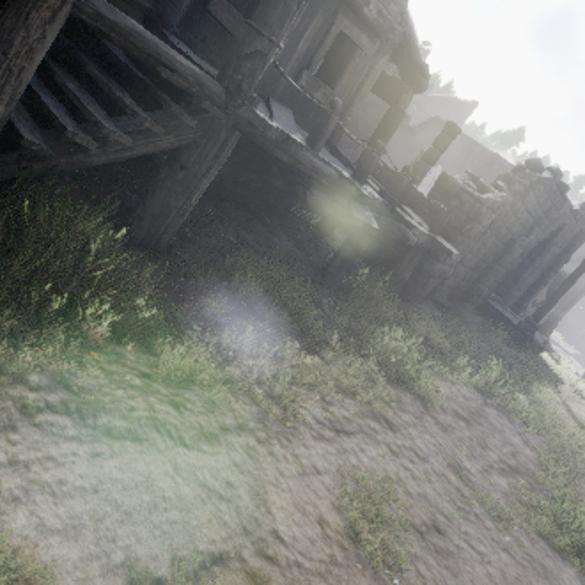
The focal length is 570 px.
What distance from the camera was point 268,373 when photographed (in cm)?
591

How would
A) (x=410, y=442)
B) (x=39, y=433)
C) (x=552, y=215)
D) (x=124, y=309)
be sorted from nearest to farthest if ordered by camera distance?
(x=39, y=433) < (x=124, y=309) < (x=410, y=442) < (x=552, y=215)

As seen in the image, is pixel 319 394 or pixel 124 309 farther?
pixel 319 394

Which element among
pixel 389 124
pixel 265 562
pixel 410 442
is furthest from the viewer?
pixel 389 124

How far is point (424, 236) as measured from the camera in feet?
36.8

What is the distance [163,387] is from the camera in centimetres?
462

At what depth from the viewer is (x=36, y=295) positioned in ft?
14.5

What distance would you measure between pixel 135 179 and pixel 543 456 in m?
7.96

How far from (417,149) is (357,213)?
129 ft

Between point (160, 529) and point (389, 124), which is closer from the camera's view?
point (160, 529)

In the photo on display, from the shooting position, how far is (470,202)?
45.0 feet

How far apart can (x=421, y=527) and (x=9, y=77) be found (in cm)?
545

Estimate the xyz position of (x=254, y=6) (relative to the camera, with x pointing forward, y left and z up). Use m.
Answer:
(8.87, 0.60, 4.58)

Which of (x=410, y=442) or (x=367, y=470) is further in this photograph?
(x=410, y=442)

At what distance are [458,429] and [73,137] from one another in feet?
20.8

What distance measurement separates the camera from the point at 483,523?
6.25 metres

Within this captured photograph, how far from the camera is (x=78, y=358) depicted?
4.24 meters

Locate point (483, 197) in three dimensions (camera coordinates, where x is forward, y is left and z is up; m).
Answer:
(13.65, -4.67, 2.33)

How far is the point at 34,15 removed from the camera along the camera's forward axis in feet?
15.2

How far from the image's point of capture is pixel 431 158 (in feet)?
57.9

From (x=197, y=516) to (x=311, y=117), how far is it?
8886 millimetres

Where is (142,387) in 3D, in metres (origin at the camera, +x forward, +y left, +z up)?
(4.43, 1.15, -0.72)

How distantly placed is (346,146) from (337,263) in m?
29.2
